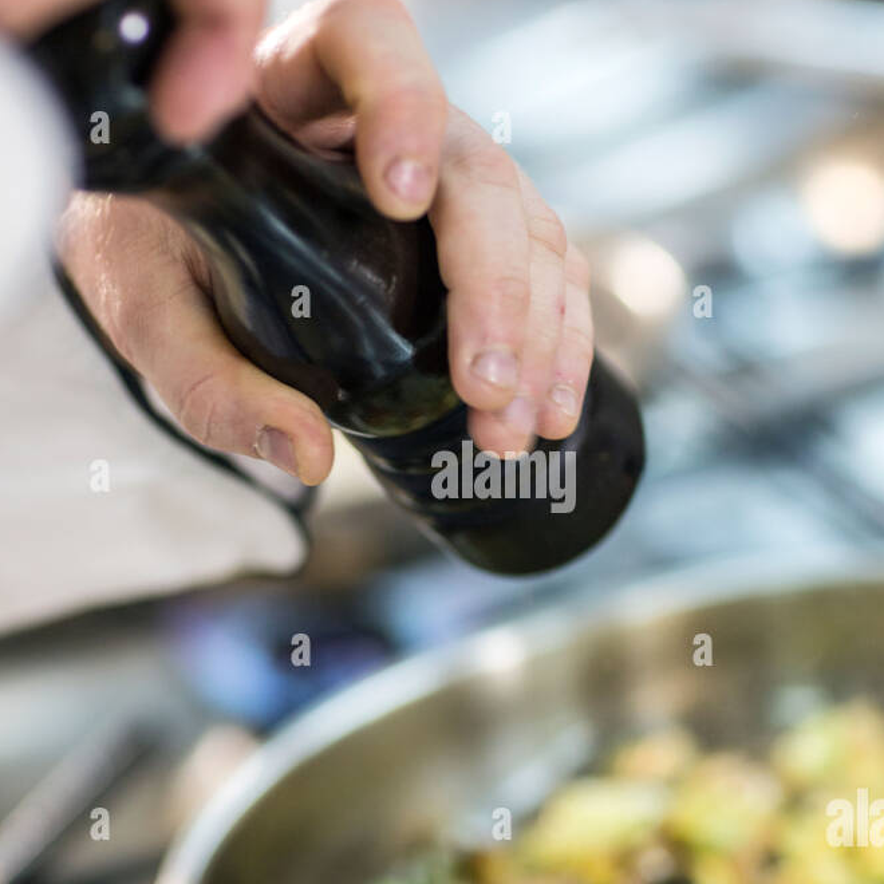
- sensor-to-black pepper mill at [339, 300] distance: 50 centimetres.
